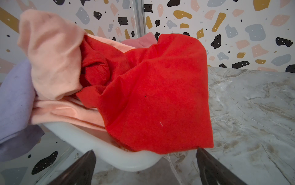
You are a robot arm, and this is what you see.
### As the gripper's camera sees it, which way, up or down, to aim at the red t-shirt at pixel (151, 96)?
Up, as the camera sees it.

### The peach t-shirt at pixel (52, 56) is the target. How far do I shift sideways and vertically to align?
9.7 centimeters left and 7.5 centimeters up in the end effector's frame.

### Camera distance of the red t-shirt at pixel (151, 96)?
It's 11.0 centimeters away.

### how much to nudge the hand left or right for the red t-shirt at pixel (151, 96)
Something like 0.8 centimeters right.

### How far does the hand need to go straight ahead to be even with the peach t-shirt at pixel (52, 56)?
5.6 centimeters from the fingertips.

